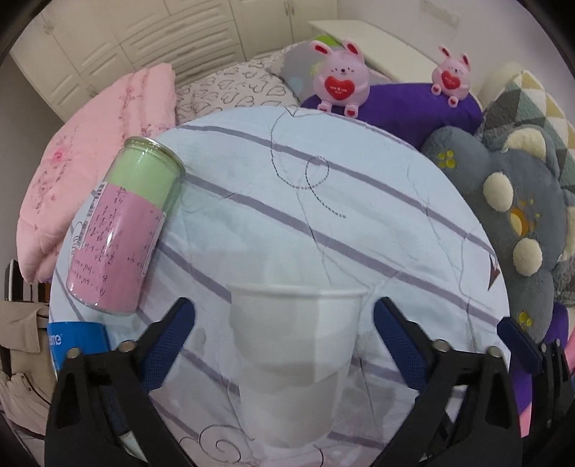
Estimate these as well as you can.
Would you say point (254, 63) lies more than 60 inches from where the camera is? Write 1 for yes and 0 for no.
0
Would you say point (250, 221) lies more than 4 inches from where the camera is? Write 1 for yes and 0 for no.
1
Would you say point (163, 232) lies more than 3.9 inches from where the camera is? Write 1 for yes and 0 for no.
1
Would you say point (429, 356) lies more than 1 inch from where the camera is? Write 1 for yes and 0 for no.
1
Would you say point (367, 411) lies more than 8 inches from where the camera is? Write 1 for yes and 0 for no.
0
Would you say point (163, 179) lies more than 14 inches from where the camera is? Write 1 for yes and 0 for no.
0
